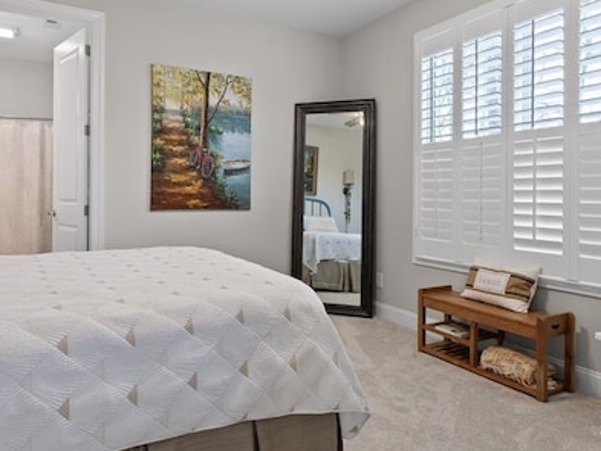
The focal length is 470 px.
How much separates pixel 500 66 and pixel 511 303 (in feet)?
5.18

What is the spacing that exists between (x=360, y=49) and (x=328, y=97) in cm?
56

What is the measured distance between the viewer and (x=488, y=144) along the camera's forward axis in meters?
3.40

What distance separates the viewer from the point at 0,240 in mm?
5133

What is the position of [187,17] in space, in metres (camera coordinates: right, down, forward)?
(-0.98, -1.81, 3.91)

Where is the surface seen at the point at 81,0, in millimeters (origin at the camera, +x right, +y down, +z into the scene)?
(-1690, -1737, 3420)

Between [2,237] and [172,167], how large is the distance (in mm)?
2630

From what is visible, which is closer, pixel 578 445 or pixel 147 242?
pixel 578 445

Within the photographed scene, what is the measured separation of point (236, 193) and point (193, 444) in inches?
116

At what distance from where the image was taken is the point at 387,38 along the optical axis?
4277mm

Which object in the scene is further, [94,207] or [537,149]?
[94,207]

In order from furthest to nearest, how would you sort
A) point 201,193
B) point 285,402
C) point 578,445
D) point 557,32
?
point 201,193 > point 557,32 > point 578,445 > point 285,402

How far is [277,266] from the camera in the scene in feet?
15.3

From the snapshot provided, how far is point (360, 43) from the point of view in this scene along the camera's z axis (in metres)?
4.63

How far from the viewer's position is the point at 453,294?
11.7 feet

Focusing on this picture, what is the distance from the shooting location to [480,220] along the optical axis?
3.48 m

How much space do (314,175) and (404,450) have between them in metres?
2.78

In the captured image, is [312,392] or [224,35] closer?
[312,392]

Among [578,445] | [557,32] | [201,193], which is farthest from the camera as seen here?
[201,193]

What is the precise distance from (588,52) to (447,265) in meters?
1.73

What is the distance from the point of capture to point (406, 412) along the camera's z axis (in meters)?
2.61

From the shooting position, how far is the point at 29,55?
199 inches

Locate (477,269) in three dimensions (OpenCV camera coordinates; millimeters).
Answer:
(1195, 288, 3355)
